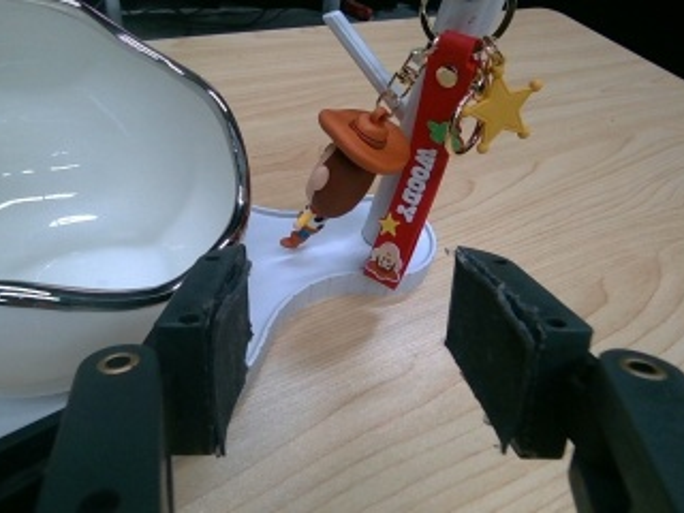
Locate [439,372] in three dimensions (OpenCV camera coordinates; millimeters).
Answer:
(43, 52, 212)

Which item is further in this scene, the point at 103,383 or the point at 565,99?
the point at 565,99

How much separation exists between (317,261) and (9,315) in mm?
140

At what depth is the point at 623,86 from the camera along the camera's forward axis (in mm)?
459

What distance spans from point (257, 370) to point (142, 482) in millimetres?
149

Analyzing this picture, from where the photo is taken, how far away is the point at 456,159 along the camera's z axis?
1.074 feet

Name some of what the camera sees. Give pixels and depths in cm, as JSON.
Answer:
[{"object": "keychain", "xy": [409, 174], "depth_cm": 19.6}, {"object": "bowl", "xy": [13, 204], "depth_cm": 17.5}]

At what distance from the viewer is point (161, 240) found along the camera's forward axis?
0.667ft

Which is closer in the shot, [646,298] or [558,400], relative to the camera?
[558,400]

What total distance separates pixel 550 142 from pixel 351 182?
245 mm

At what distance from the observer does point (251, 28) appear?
184.5cm

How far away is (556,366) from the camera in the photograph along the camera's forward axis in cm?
7.4

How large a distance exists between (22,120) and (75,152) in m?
0.02

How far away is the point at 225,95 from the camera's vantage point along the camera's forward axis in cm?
32.9

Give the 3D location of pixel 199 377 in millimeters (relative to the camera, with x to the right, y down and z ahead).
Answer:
(-23, 19, 72)

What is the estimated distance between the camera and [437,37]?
15.8 centimetres

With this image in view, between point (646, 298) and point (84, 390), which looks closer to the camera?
point (84, 390)

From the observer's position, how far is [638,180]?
1.151 feet
